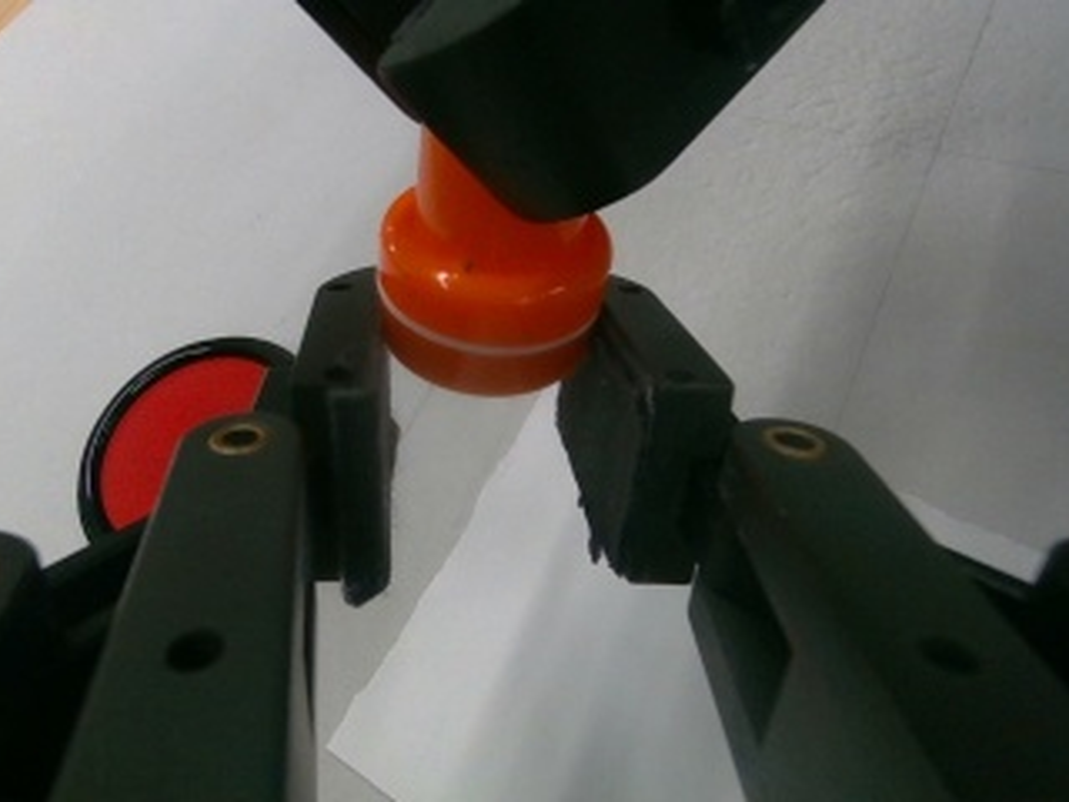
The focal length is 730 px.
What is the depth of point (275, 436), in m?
0.074
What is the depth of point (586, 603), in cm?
15.7
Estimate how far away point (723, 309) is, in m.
0.185
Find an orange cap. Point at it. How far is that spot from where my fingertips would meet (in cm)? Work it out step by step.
Where the fingertips would meet: pixel (459, 369), depth ≈ 10.8 cm
Orange cap: pixel (492, 275), depth ≈ 8.3 cm
Ahead = object depth - fingertip depth = 8.3 - 10.8 = -2.5 cm
Right of the fingertips ≈ 0.3 cm
Down from the fingertips ≈ -1.0 cm
Total distance = sqrt(ahead^2 + right^2 + down^2) = sqrt((-2.5)^2 + 0.3^2 + (-1.0)^2) = 2.7 cm
